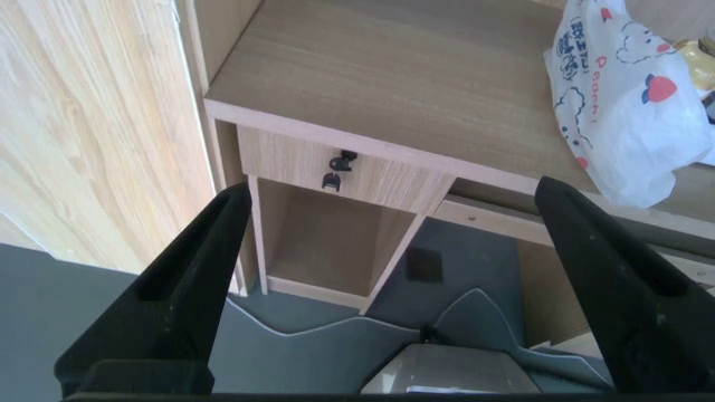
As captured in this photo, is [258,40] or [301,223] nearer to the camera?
[258,40]

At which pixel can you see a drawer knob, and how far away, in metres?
[334, 173], 0.452 metres

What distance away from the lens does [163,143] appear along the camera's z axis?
1.405ft

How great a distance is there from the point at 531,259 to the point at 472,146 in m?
0.770

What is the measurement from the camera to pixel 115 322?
75mm

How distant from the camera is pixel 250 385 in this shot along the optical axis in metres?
0.755

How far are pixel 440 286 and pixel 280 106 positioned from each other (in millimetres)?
748

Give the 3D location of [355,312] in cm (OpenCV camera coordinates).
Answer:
(0.5, 25.3, 88.2)

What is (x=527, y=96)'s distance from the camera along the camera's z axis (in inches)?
19.36

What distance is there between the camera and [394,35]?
506 millimetres

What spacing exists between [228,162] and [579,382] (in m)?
1.005

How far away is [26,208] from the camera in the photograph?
0.586 meters

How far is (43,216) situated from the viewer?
1.963ft

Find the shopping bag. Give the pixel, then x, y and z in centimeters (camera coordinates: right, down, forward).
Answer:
(620,101), at (26.4, -10.4, 35.8)

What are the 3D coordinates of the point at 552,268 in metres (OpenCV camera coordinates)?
(0.524, 0.163, 0.961)

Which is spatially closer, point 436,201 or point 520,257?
point 436,201

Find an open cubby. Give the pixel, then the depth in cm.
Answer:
(324,241), 85.6 cm

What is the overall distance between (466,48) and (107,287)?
83.5 centimetres

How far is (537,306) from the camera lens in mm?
973

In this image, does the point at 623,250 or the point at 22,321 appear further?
the point at 22,321
